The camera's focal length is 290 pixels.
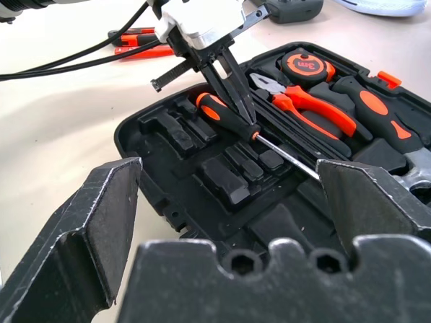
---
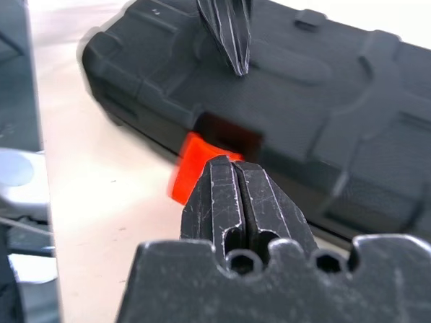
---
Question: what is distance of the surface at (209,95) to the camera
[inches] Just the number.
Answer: 6.1

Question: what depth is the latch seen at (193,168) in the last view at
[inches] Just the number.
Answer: 5.7

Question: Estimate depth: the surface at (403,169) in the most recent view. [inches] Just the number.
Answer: 5.1

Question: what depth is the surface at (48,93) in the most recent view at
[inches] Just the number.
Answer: 9.6

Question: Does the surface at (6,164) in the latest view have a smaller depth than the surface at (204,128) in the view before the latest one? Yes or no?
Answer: no

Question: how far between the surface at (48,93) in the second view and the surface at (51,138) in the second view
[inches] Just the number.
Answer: 2.0

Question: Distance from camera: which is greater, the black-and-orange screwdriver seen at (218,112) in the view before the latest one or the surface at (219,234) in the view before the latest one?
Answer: black-and-orange screwdriver seen at (218,112) in the view before the latest one

